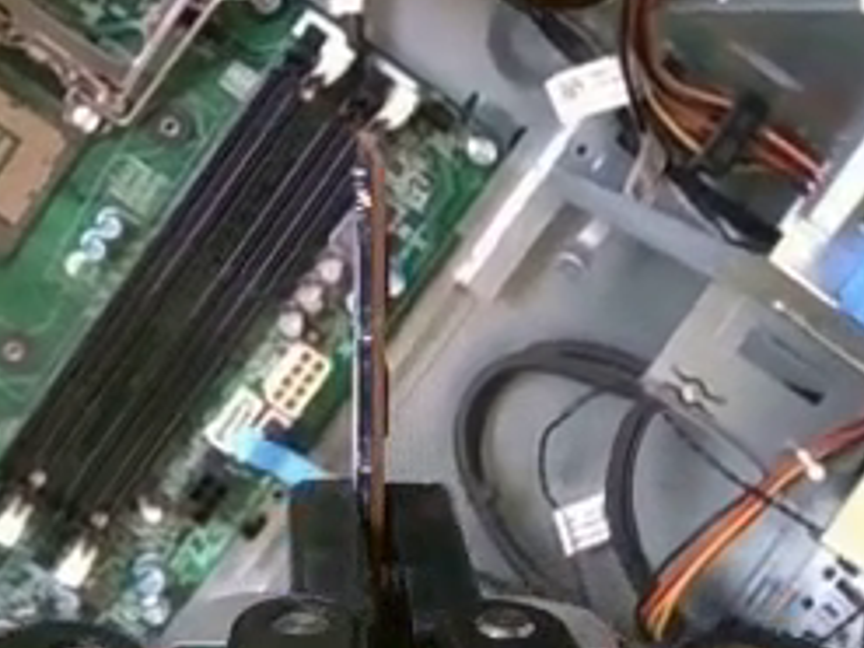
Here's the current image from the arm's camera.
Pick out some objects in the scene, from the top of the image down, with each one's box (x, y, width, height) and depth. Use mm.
- black cable: [451, 340, 200, 255], 389 mm
- black cable: [602, 403, 56, 192], 371 mm

